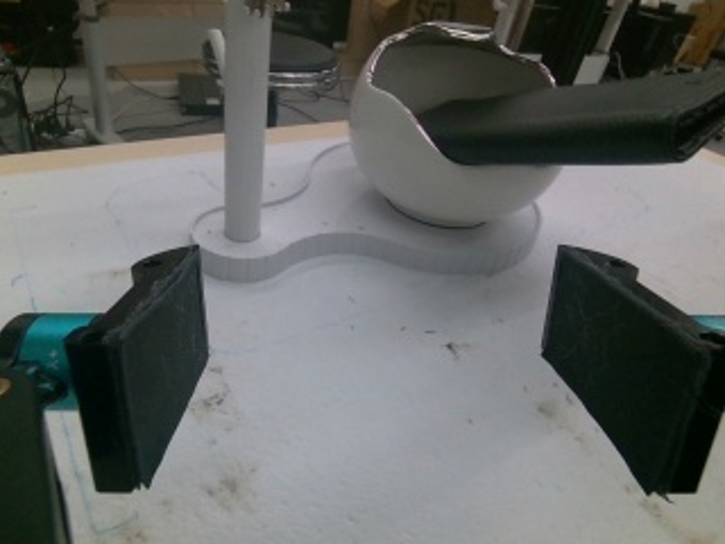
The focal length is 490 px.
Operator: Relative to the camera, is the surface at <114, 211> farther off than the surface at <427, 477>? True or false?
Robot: true
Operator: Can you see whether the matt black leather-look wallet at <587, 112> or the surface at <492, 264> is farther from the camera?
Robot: surface at <492, 264>
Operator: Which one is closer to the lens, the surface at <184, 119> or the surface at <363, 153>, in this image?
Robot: surface at <363, 153>
